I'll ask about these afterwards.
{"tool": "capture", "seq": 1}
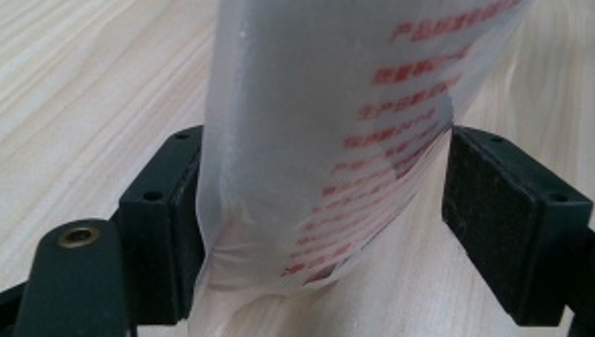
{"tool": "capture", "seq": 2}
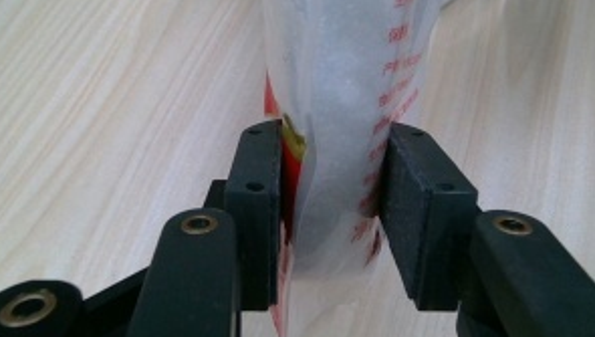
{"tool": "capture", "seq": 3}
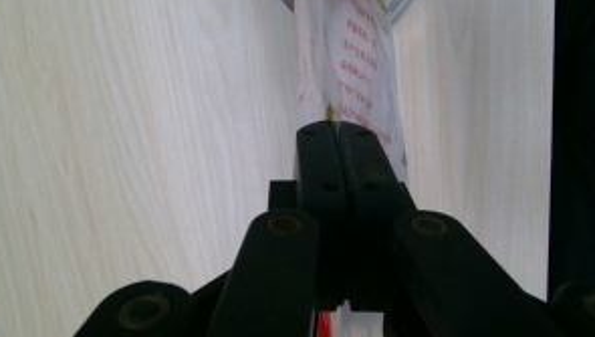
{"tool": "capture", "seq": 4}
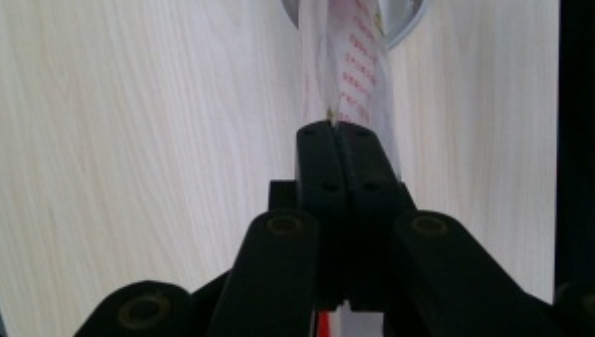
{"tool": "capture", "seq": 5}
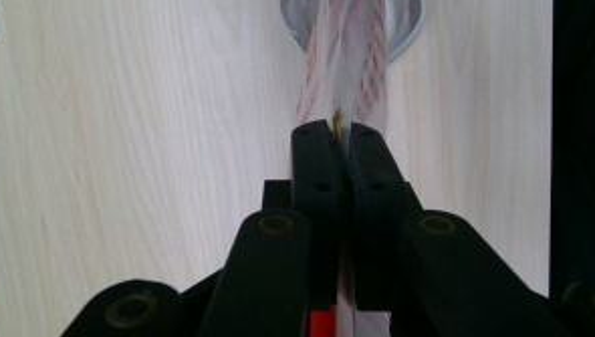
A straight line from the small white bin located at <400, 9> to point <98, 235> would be 14.5 inches long.
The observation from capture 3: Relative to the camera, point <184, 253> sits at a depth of 16.6 inches.
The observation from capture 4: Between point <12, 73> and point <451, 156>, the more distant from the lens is point <12, 73>.
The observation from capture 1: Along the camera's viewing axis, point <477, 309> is 5.7 inches out.
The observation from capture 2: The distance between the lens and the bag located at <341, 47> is 3.1 inches.
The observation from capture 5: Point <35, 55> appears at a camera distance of 16.5 inches.
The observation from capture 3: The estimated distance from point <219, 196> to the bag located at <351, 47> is 10.8 inches.
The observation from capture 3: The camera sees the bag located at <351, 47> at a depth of 5.8 inches.
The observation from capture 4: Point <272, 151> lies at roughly 15.2 inches from the camera.
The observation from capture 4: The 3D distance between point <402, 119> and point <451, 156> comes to 1.9 inches.
